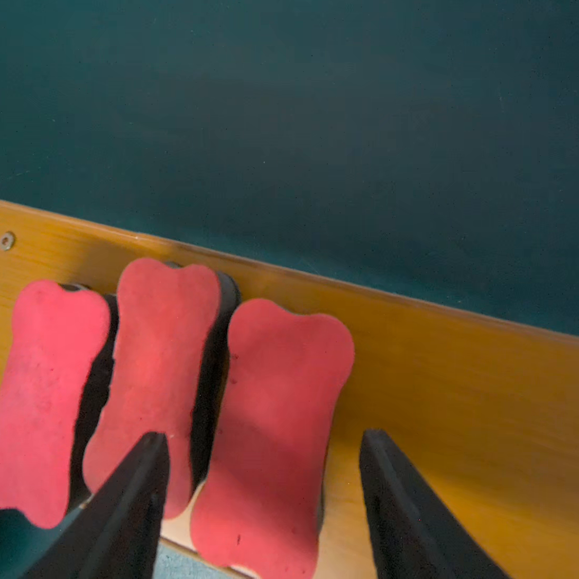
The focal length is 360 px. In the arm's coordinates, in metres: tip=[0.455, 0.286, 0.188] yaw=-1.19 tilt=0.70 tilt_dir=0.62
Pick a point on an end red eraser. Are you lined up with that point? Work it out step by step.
End red eraser: at (277, 401)
Going straight down, the gripper lands at: (272, 455)
Gap right in the image ~ 0.002 m
Gap up in the image ~ 0.013 m
Image right, in the arm's axes = (cos(yaw), sin(yaw)) = (cos(-1.19), sin(-1.19)) = (0.372, -0.928)
Image up, in the arm's axes = (-sin(yaw), cos(yaw)) = (0.928, 0.372)
Move = gap right * image right + gap up * image up = 0.002 * (0.372, -0.928) + 0.013 * (0.928, 0.372) = (0.013, 0.003) m
Target = tip + move = (0.455, 0.286) + (0.013, 0.003) = (0.468, 0.289) m
Distance to move = sqrt(0.013**2 + 0.003**2) = 0.013 m
Lined up (within 0.02 m)? 0.013 < 0.02, so yes
